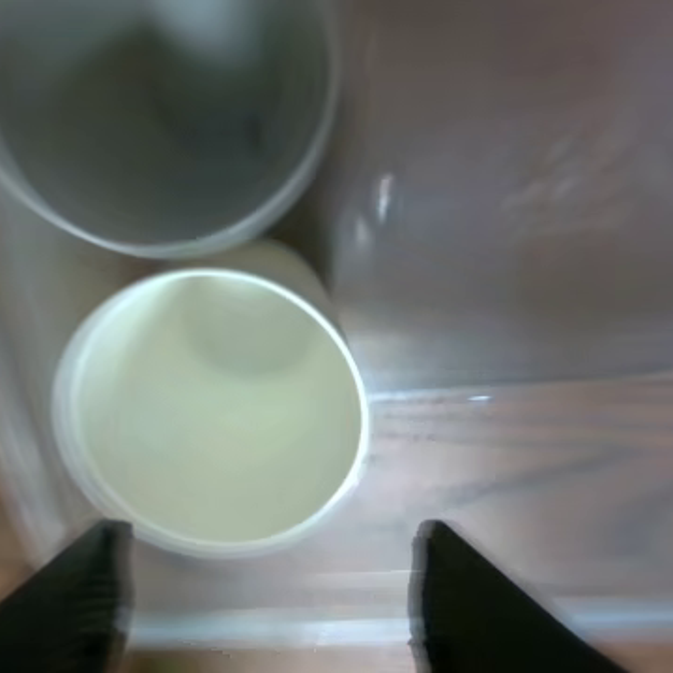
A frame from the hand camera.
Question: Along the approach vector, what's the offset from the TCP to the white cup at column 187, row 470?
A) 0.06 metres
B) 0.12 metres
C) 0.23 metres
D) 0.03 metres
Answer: A

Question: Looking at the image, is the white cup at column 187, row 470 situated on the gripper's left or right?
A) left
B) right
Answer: A

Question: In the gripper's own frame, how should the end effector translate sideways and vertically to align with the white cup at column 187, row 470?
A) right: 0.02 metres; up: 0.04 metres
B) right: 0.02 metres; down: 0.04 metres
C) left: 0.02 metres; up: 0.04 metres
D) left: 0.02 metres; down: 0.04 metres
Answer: D

